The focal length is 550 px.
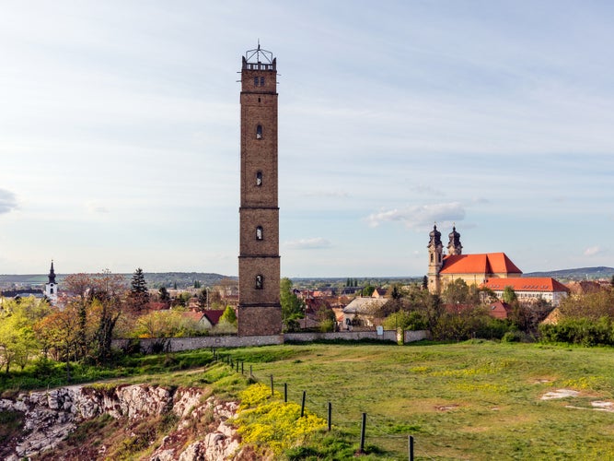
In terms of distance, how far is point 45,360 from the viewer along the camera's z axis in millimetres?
36277

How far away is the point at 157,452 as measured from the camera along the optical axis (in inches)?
864

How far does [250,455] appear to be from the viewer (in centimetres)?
1632

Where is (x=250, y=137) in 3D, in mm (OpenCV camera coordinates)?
(-4422, -7276, 43175)

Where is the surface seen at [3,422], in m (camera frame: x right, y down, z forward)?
(-16.29, 10.29, 29.19)

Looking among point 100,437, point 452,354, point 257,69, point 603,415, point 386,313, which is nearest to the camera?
point 603,415

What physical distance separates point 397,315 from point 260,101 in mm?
22424

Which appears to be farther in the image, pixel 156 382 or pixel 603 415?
pixel 156 382

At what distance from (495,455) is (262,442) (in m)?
6.67

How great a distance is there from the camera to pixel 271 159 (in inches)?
1703

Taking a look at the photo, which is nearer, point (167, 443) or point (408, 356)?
point (167, 443)

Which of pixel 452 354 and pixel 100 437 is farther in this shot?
pixel 452 354

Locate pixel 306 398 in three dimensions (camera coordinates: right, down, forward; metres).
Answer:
(-0.04, 6.32, 20.69)

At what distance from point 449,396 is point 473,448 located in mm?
7363

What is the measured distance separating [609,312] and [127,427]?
4569cm

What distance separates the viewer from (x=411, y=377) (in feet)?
89.1

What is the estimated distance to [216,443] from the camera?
61.7ft

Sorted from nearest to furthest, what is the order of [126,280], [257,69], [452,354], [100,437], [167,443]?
[167,443], [100,437], [452,354], [257,69], [126,280]

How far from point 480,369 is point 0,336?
97.5ft

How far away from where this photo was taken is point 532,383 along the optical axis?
2472cm

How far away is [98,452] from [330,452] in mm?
16134

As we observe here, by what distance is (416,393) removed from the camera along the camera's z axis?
22.6 meters

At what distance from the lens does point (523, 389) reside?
2306 centimetres
